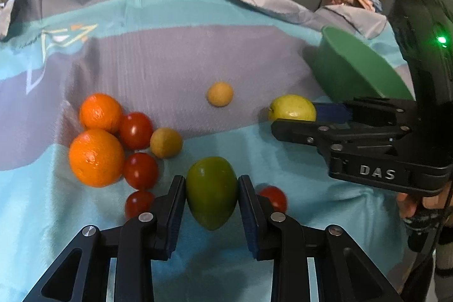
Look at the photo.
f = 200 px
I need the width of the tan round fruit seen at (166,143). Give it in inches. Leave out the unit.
1.1
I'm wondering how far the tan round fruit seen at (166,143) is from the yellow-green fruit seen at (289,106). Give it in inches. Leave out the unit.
4.2
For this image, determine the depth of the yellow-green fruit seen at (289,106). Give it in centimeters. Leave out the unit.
15.5
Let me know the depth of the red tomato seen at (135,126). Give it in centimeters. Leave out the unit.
14.9
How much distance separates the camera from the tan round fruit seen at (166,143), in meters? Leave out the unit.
0.151
